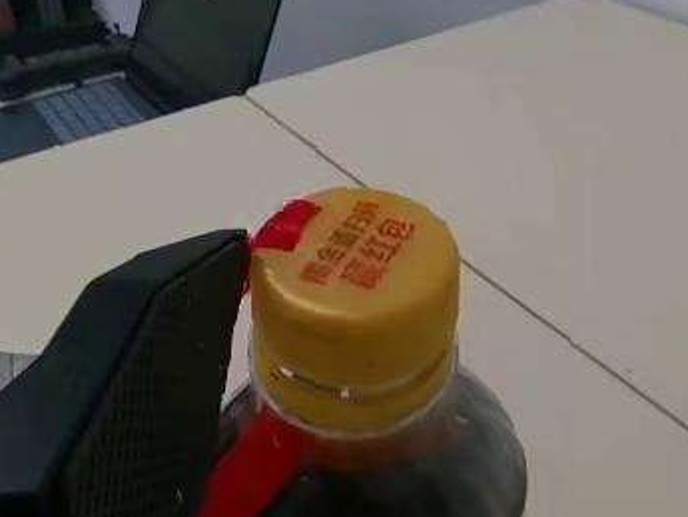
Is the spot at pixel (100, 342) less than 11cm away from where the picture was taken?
Yes.
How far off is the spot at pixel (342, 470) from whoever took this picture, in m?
0.110m.
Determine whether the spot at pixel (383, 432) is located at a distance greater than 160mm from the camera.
No.
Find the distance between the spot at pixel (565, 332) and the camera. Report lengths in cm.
34.5cm.
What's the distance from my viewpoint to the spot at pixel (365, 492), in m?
0.111m.
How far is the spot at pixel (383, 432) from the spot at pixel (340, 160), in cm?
39.6cm.
